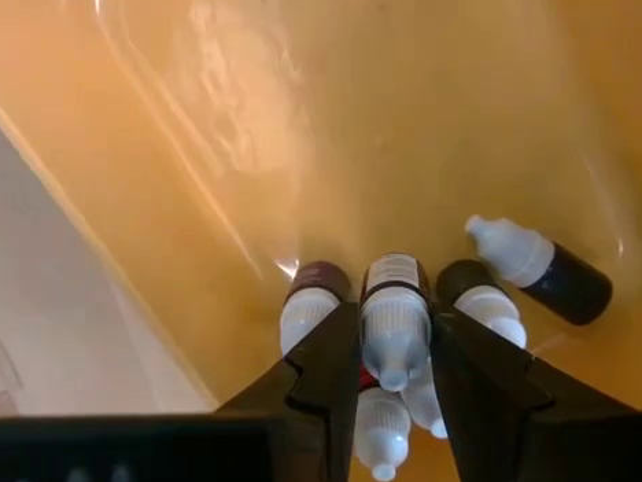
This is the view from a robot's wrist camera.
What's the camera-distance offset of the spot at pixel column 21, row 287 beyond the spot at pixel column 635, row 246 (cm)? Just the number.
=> 2.4
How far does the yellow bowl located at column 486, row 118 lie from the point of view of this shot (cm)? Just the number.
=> 13.1
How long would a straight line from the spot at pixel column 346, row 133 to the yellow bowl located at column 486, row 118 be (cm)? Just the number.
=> 4.3
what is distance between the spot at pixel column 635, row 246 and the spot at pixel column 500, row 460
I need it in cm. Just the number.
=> 10.8
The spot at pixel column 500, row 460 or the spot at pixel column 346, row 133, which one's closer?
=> spot at pixel column 500, row 460
